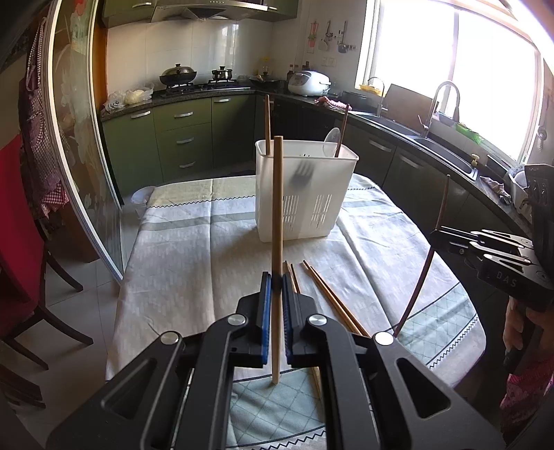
Input: From the camera's point of view, is the pale patterned cloth near (194, 249) or the sink near (443, 152) farther away?
Output: sink
Input: Compute the depth of the white slotted utensil holder near (304, 194) in camera coordinates. I need it in centimeters. Leave out the unit.
Output: 30.1
Input: What's the as-the-crow-flies distance from the pale patterned cloth near (194, 249) to the surface at (279, 133) (centimeters)? Leave out the unit.
Output: 137.7
Input: Need depth of the surface at (120, 322) from the camera. I need it in centimeters. Leave out the unit.
Output: 21.6
Input: Say the depth of the surface at (103, 152). I need it in centimeters. Leave out the unit.
Output: 105.6
Input: Depth of the surface at (357, 65) from the viewer (centimeters)? Leave out the unit.
Output: 123.7
